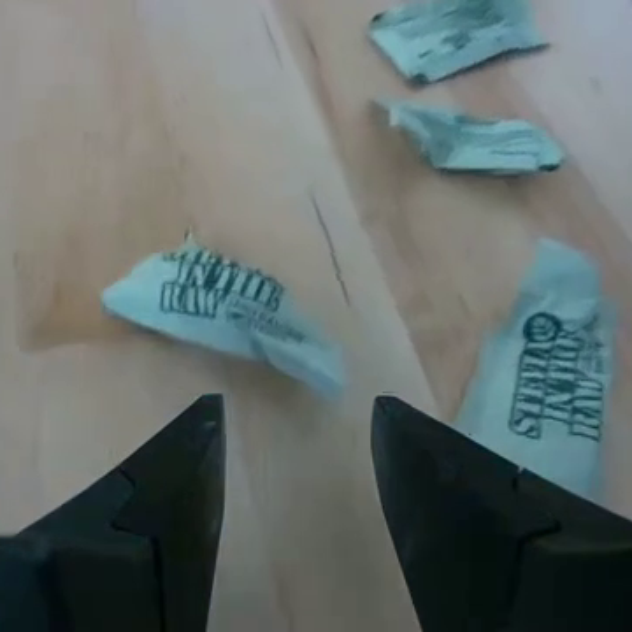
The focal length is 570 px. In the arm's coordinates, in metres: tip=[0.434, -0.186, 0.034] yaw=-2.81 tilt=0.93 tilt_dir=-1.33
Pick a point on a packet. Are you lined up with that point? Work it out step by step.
Packet: at (229, 315)
Spot straight below the gripper: (288, 448)
Gap right in the picture ≈ -0.014 m
Gap up in the picture ≈ 0.020 m
Picture right, in the arm's axes = (cos(yaw), sin(yaw)) = (cos(-2.81), sin(-2.81)) = (-0.946, -0.326)
Picture up, in the arm's axes = (-sin(yaw), cos(yaw)) = (0.326, -0.946)
Move = gap right × picture right + gap up × picture up = -0.014 × (-0.946, -0.326) + 0.020 × (0.326, -0.946) = (0.020, -0.014) m
Target = tip + move = (0.434, -0.186) + (0.020, -0.014) = (0.454, -0.200) m
Distance to move = √(0.020² + (-0.014)²) = 0.024 m
Lined up (within 0.02 m)? 0.024 ≥ 0.02, so no
